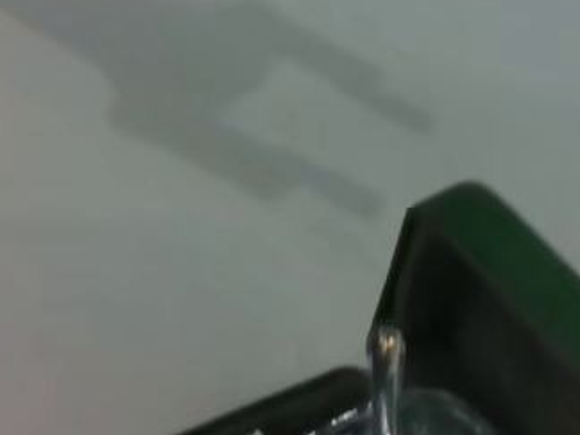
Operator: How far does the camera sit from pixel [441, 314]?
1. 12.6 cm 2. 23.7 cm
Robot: 2
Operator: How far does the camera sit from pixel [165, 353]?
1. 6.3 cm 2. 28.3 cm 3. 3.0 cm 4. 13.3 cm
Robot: 2
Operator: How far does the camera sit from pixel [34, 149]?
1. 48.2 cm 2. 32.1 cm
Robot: 2
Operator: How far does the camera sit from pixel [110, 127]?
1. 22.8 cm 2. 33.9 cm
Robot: 2
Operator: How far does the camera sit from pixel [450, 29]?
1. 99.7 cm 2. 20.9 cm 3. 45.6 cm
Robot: 3
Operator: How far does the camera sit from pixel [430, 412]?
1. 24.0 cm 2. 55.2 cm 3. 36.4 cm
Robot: 1
